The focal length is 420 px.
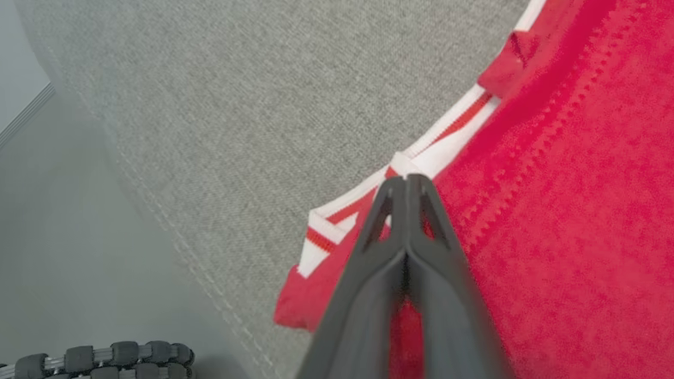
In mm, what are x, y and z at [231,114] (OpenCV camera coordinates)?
(-42, -30, 173)

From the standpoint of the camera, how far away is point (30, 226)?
2.499 feet

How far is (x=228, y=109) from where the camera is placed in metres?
0.17

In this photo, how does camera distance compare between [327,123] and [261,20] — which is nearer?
[327,123]

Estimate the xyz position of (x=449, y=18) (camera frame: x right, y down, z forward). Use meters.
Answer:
(0.039, -0.059, 0.138)

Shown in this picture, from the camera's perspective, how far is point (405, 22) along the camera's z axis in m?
0.15

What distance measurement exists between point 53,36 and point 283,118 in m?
0.18

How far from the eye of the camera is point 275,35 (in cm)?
17.2

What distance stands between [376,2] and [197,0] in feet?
0.31

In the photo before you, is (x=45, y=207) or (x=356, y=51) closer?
(x=356, y=51)

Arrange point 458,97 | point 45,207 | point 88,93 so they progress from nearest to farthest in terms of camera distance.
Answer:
point 458,97
point 88,93
point 45,207

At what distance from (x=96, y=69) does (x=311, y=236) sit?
0.16 metres

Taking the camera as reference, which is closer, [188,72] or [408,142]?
[408,142]

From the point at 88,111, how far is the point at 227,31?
8.9cm

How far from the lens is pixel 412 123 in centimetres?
13.4

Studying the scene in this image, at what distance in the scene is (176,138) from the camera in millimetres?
187

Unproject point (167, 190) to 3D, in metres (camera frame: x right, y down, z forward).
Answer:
(-0.069, 0.000, 0.185)

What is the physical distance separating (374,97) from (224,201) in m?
0.07

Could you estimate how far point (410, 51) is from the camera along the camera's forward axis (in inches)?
5.56

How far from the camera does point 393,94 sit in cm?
14.0

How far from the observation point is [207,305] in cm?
16.5

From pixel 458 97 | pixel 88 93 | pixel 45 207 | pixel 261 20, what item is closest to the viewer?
pixel 458 97

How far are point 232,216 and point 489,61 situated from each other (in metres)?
0.11
